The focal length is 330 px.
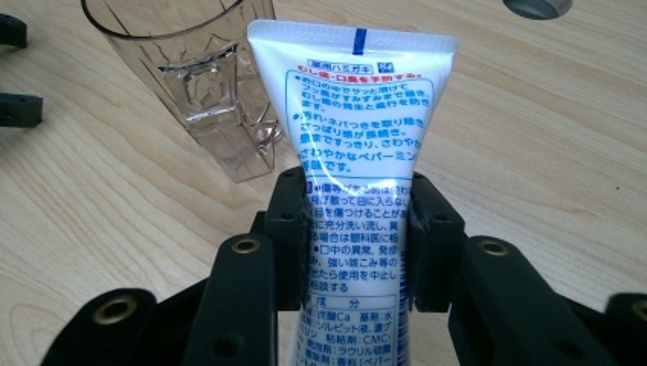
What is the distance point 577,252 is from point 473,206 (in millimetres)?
56

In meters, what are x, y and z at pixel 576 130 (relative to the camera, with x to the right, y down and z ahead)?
(0.156, -0.033, 0.202)

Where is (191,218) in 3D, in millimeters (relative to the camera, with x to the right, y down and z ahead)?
(-78, 21, 199)

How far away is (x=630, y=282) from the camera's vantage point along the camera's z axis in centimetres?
16.6

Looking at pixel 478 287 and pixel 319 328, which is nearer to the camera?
pixel 478 287

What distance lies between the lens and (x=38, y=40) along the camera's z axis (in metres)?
0.28

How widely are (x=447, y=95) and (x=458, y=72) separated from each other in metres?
0.02

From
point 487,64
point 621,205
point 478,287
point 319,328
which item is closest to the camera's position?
point 478,287

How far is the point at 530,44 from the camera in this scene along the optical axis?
0.760ft

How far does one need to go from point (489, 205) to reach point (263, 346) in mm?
173

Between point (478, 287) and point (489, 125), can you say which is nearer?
point (478, 287)

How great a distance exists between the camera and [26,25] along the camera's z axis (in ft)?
0.93

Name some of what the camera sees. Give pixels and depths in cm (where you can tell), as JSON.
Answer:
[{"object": "toothpaste tube", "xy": [354, 138], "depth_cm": 9.4}, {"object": "clear mug", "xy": [206, 84]}]

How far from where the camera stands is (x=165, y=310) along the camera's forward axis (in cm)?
6.5

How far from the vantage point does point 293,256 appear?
79 millimetres

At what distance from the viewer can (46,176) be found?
0.722 feet

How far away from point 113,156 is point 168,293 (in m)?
0.10

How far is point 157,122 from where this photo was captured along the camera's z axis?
23.0cm
